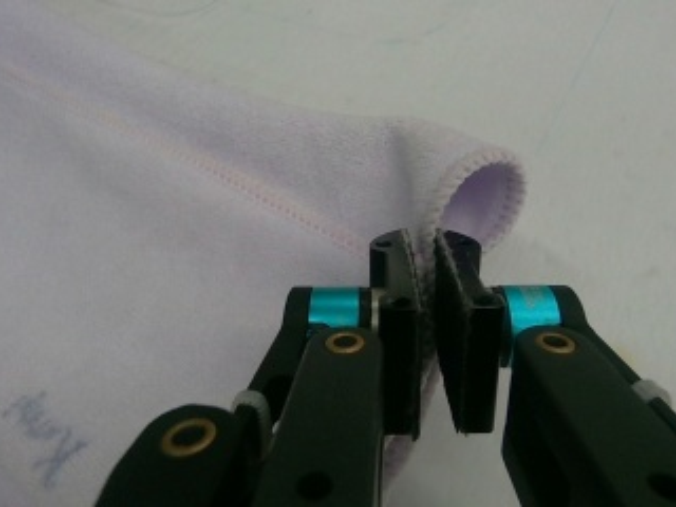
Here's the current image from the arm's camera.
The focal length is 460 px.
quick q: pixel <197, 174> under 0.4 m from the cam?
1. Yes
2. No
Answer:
1
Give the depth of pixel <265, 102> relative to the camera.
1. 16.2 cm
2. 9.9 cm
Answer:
1
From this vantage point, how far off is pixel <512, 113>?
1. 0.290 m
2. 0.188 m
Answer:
2
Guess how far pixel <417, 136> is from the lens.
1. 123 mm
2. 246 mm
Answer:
1
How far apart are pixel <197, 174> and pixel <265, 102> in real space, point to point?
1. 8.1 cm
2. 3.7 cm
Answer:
2
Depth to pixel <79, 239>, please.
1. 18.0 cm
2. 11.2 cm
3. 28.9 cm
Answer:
1
